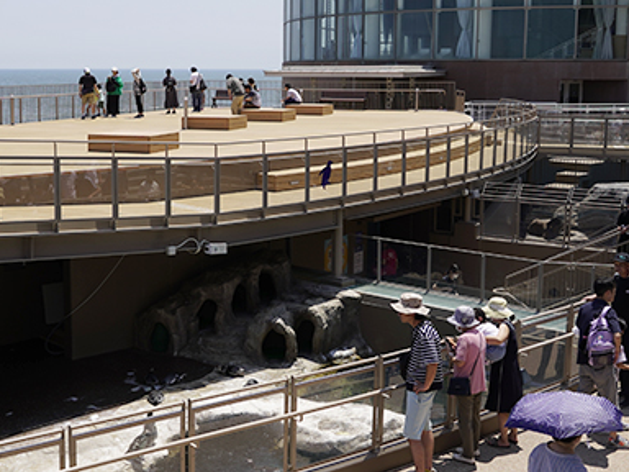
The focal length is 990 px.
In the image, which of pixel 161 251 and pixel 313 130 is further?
pixel 313 130

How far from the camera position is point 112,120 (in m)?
31.2

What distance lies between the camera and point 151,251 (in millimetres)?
17105

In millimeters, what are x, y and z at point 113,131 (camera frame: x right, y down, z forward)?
(-5108, -2647, 24750)

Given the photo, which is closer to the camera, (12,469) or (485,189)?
(12,469)

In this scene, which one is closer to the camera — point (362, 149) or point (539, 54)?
point (362, 149)

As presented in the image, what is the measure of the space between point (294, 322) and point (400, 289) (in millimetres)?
2329

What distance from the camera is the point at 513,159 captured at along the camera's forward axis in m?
28.8

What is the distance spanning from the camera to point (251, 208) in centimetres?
1856

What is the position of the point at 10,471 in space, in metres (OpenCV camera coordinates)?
(-2.41, 1.86, 7.73)

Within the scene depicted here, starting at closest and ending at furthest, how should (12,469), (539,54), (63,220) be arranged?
(12,469)
(63,220)
(539,54)

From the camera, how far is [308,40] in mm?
50570

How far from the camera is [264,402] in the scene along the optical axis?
9.26 meters

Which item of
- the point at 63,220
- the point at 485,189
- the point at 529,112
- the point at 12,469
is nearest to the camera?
the point at 12,469

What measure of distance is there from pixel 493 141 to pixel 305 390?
19350 millimetres

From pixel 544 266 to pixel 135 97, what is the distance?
69.5 ft

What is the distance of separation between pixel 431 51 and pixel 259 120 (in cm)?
1372

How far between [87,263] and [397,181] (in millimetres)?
7396

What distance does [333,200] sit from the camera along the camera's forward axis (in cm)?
2033

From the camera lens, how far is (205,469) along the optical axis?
344 inches

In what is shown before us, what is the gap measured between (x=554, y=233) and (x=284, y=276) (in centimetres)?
753

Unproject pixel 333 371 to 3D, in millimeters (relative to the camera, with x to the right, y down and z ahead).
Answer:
(175, 1313, 9684)

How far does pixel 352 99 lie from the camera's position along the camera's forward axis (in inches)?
1642
